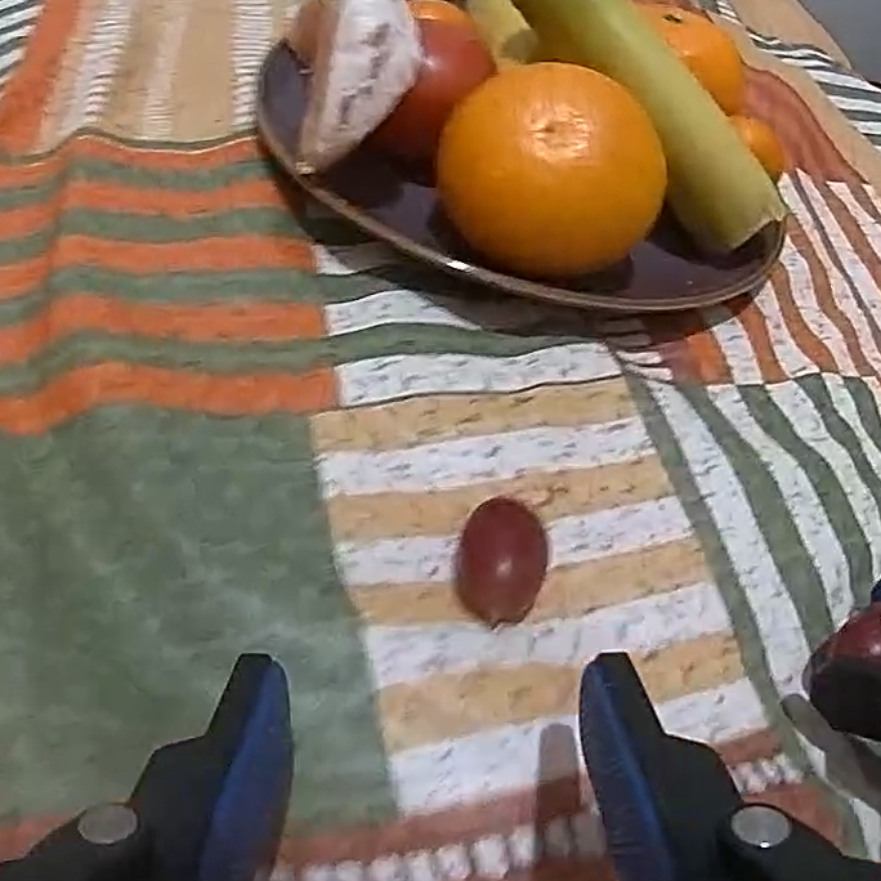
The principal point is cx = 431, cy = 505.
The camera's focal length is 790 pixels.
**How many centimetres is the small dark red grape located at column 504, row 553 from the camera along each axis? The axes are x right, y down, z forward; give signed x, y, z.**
(1.3, 1.6, 16.2)

